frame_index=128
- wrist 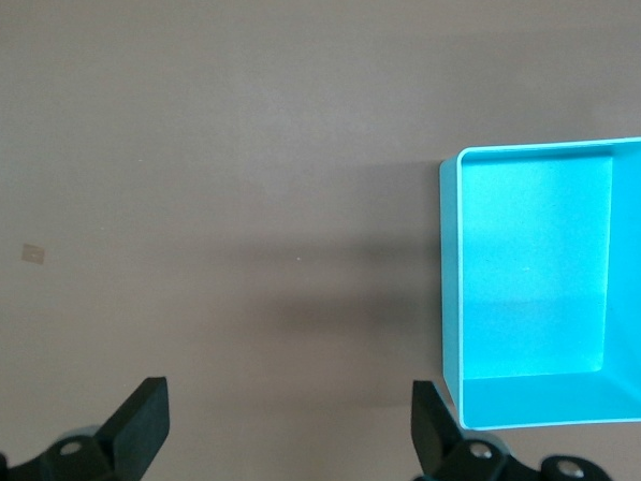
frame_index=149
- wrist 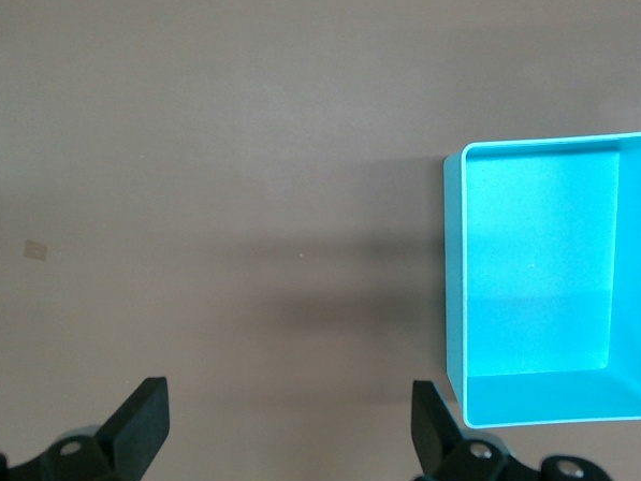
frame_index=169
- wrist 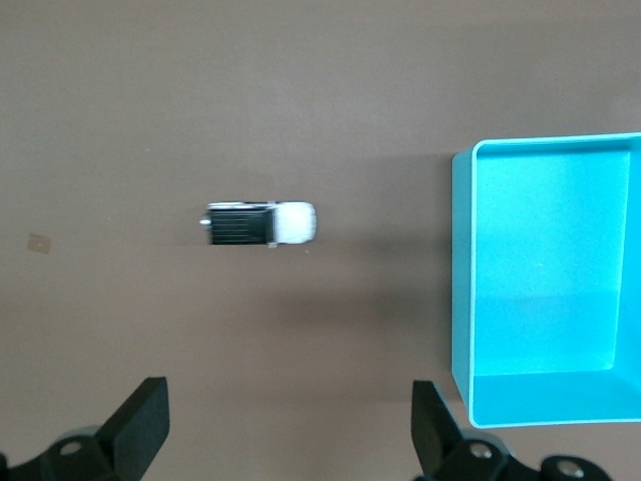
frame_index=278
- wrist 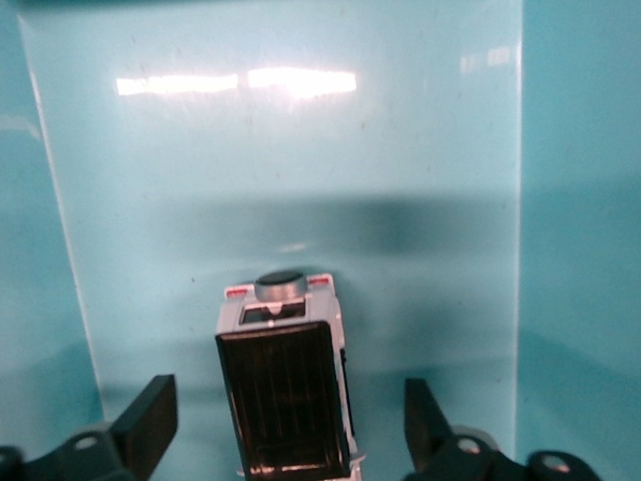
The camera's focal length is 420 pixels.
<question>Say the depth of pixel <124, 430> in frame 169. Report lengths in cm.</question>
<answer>11.6 centimeters</answer>
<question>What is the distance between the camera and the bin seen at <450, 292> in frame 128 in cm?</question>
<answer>50.0 centimeters</answer>
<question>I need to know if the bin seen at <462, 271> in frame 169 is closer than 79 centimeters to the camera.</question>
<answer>yes</answer>
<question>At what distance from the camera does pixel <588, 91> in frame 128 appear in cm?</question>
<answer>51.6 centimeters</answer>
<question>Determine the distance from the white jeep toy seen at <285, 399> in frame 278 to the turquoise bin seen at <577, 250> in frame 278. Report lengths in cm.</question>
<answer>13.1 centimeters</answer>
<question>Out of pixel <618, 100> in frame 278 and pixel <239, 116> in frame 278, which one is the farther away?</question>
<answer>pixel <239, 116> in frame 278</answer>
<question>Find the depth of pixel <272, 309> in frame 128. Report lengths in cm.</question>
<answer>56.2 centimeters</answer>
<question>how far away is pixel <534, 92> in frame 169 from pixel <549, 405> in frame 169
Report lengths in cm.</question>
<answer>37.8 centimeters</answer>
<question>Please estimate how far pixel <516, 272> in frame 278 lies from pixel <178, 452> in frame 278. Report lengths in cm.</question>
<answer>20.3 centimeters</answer>
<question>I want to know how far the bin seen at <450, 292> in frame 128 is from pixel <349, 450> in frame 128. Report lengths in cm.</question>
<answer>28.1 centimeters</answer>
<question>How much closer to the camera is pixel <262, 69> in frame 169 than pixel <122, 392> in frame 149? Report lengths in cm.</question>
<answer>7.6 centimeters</answer>
